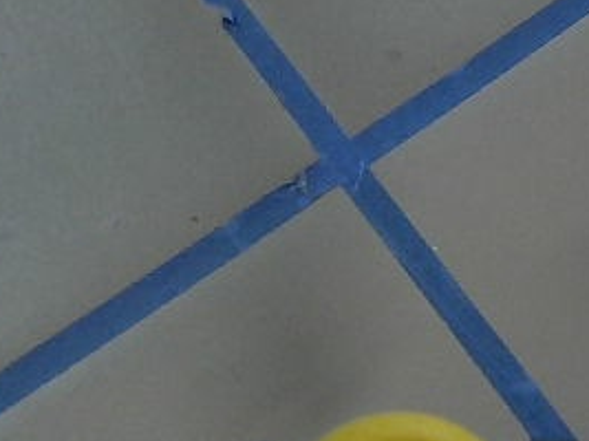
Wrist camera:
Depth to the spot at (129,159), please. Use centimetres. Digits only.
30.3
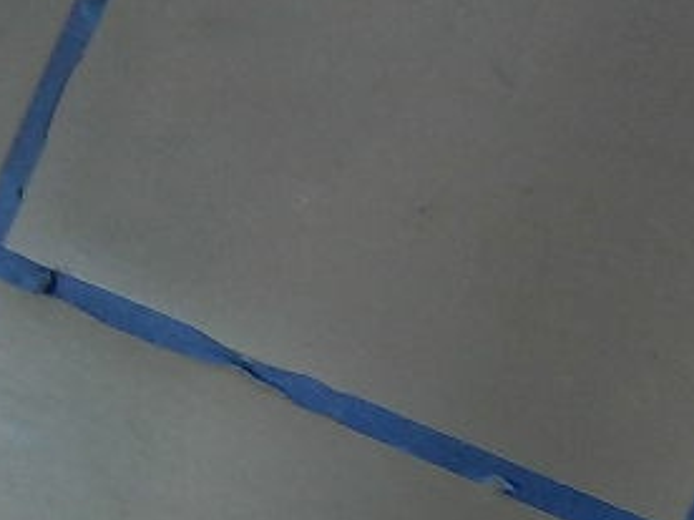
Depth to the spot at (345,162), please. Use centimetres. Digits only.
37.1
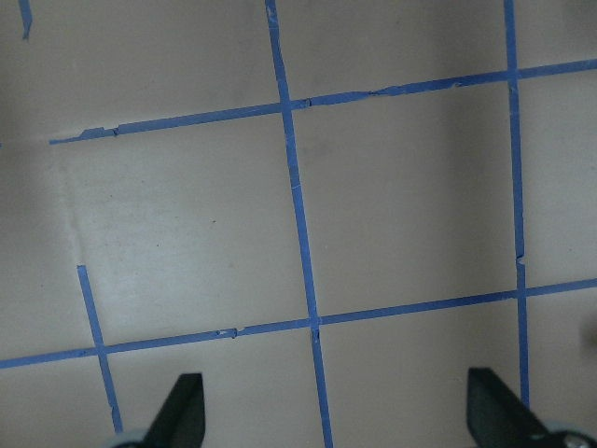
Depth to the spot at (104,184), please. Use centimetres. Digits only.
46.5
